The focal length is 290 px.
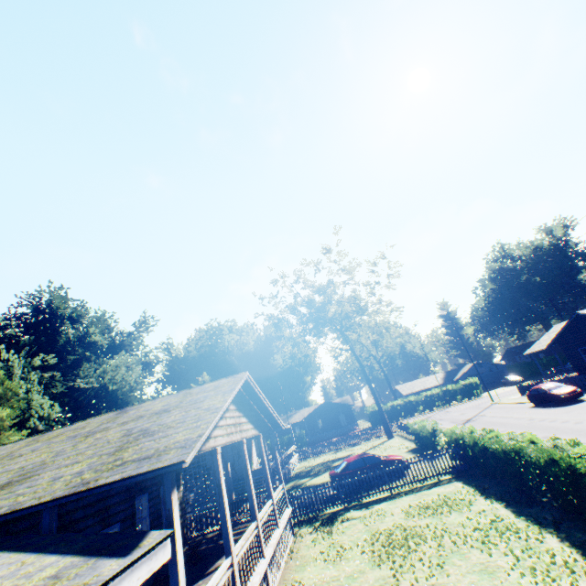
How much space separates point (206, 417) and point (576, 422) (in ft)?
74.3

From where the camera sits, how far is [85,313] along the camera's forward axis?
38.2m

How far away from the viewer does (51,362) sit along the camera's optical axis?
112ft

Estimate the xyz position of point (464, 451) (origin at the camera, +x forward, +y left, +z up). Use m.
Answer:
(15.08, -8.83, -8.18)

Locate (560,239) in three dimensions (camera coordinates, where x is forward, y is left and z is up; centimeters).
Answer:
(6656, -6084, 1217)

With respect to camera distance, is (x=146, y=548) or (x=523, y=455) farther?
(x=523, y=455)

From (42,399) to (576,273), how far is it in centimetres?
9884

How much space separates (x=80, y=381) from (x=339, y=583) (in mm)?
36945

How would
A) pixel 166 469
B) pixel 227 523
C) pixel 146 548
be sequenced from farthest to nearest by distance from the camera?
pixel 227 523 → pixel 166 469 → pixel 146 548

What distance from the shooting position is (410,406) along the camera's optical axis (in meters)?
51.7

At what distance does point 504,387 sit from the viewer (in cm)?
5319

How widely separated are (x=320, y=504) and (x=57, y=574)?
16.0m

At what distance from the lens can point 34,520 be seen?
6660 millimetres

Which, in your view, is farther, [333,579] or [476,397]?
[476,397]

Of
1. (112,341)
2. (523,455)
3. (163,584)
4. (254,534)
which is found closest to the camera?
(254,534)

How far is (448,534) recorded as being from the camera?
9.43 meters

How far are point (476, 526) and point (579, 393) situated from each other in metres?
22.1

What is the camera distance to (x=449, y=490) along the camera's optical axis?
13.2 metres

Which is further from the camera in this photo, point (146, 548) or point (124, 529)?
point (124, 529)

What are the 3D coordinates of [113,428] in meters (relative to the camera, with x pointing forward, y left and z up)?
(8.91, 5.44, -4.11)

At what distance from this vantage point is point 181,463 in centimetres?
526

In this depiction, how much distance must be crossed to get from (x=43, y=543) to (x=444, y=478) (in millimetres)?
16457

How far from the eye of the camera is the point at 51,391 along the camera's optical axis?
108ft
